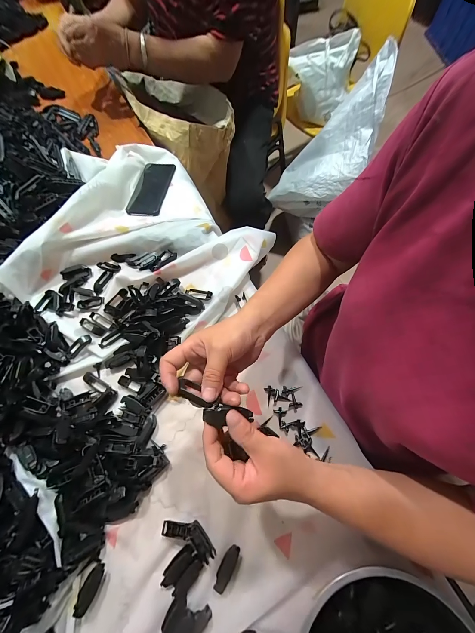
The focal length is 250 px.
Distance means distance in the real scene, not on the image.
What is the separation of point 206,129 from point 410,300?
1.911 feet

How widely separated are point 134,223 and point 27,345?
298 millimetres

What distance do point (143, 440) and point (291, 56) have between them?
4.036 feet

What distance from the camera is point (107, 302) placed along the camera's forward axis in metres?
0.479

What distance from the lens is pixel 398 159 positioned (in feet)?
0.706

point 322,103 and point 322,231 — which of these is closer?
point 322,231

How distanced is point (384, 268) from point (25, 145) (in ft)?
2.465

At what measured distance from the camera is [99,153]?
2.064ft

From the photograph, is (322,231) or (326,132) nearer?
(322,231)

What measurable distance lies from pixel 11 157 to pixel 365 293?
0.716 metres

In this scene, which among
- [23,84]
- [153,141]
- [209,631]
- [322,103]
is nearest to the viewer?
[209,631]

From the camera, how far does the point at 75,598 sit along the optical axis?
0.328 meters

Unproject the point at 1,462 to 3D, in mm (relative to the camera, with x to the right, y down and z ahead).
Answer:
(-335, 207, 352)

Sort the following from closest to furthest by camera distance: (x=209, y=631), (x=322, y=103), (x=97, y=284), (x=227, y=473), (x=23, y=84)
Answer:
(x=227, y=473) → (x=209, y=631) → (x=97, y=284) → (x=23, y=84) → (x=322, y=103)

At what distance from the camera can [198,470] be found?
1.259ft

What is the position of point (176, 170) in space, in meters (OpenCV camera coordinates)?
(-0.144, -0.342, 0.584)

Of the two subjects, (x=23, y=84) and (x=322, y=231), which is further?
(x=23, y=84)

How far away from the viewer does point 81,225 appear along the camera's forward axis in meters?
0.516

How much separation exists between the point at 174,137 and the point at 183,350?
57.0cm

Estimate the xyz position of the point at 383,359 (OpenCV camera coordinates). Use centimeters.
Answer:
(14.4, 4.2, 24.5)

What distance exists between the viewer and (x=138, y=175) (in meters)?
0.570

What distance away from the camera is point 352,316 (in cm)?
27.7

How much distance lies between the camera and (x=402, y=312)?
233 mm
